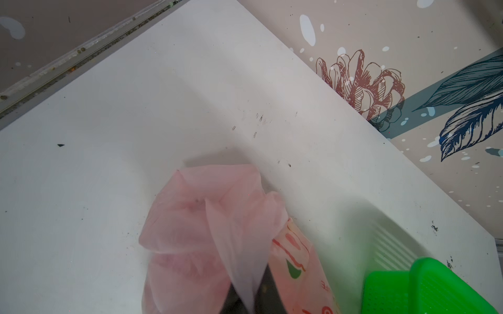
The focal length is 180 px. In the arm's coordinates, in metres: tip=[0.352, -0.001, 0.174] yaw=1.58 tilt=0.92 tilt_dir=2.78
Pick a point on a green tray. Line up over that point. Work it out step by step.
Green tray: pixel (428, 289)
Spot straight below the gripper: (197, 237)
Offset right in the image: about 0.379 m
Offset up in the image: about -0.081 m
Image right, in the arm's axes = (cos(yaw), sin(yaw)) = (cos(1.58), sin(1.58)) = (-0.009, 1.000)
Image up, in the arm's axes = (-sin(yaw), cos(yaw)) = (-1.000, -0.009)
Move = offset right * image right + offset up * image up = 0.379 * (-0.009, 1.000) + (-0.081) * (-1.000, -0.009) = (0.078, 0.380) m
Target = tip + move = (0.352, -0.001) + (0.078, 0.380) = (0.430, 0.379) m
Length of the move = sqrt(0.078^2 + 0.380^2) = 0.388 m
Lined up to begin with (within 0.02 m)? 0.388 >= 0.02, so no
